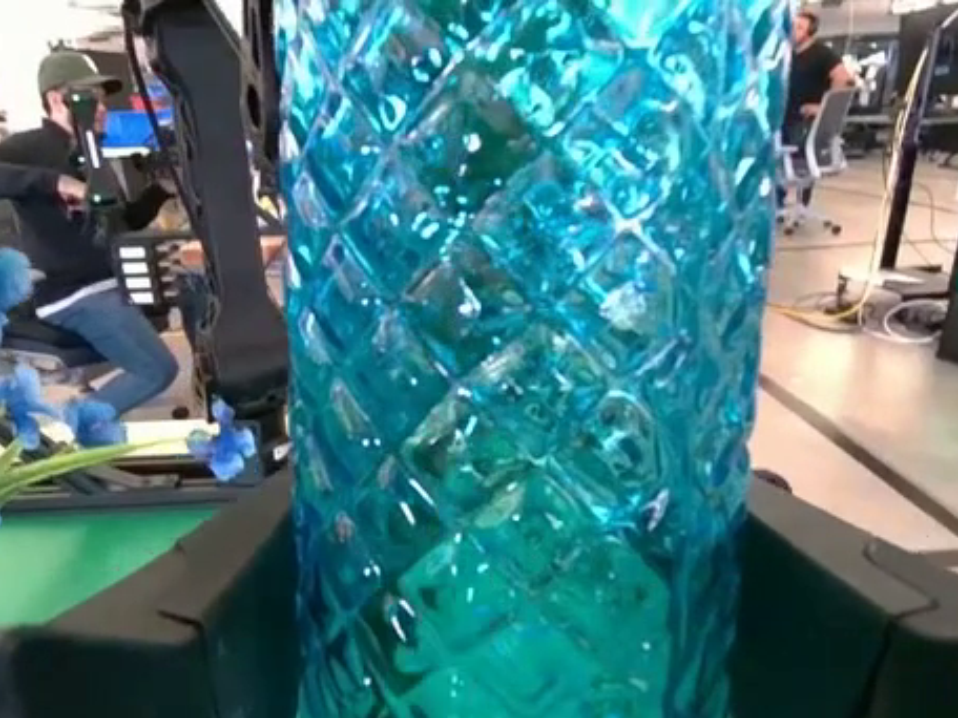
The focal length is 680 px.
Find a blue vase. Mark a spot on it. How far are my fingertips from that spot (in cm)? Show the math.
Where the fingertips would meet: pixel (482, 489), depth ≈ 10.9 cm
Blue vase: pixel (532, 160), depth ≈ 6.3 cm
Forward = object depth - fingertip depth = 6.3 - 10.9 = -4.6 cm
Right of the fingertips ≈ 0.0 cm
Down from the fingertips ≈ -3.8 cm
Straight-line distance = sqrt(forward^2 + right^2 + down^2) = sqrt((-4.6)^2 + 0.0^2 + (-3.8)^2) = 6.0 cm
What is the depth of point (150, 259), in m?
1.931
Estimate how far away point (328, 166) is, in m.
0.070
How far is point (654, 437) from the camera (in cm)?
6.8
